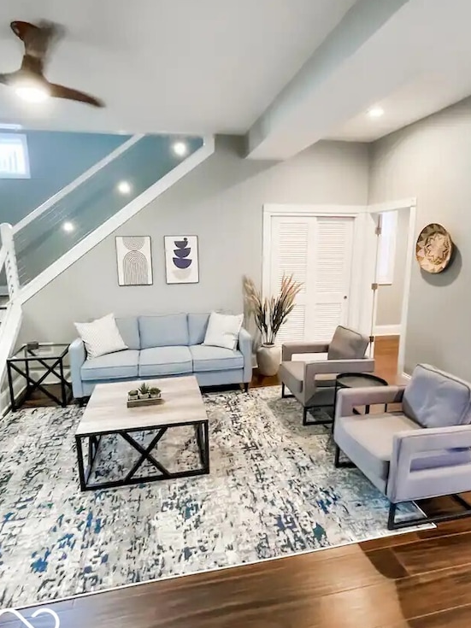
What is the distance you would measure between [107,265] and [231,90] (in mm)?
2572

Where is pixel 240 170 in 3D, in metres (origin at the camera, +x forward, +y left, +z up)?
(4.94, -0.07, 1.90)

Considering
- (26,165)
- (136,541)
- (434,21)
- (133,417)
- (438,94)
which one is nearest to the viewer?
(434,21)

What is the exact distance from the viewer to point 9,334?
4305 mm

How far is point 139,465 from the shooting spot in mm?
2799

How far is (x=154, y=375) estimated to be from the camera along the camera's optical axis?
4115 mm

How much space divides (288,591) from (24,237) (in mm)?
5301

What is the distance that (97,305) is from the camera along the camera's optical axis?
4821 millimetres

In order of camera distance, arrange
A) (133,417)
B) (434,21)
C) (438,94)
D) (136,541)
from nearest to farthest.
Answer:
(434,21) < (136,541) < (133,417) < (438,94)

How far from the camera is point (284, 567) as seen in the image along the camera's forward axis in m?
2.05

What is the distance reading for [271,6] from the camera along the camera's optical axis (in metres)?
2.07

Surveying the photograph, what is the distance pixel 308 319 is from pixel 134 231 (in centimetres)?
271

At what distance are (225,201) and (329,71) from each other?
2.68m

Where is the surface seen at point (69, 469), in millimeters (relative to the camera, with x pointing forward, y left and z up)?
(2943, 1300, -1220)

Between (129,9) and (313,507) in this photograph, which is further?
(313,507)

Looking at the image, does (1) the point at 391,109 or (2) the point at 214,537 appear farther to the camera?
(1) the point at 391,109

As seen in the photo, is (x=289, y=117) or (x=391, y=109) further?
(x=391, y=109)

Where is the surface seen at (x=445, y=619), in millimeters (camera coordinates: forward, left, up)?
(1797, -996, -1449)

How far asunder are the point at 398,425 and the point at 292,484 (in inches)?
34.6

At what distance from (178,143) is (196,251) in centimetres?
184

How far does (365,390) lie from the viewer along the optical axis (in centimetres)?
287

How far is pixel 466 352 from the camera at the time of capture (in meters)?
3.71

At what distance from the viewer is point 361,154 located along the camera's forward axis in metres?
5.25
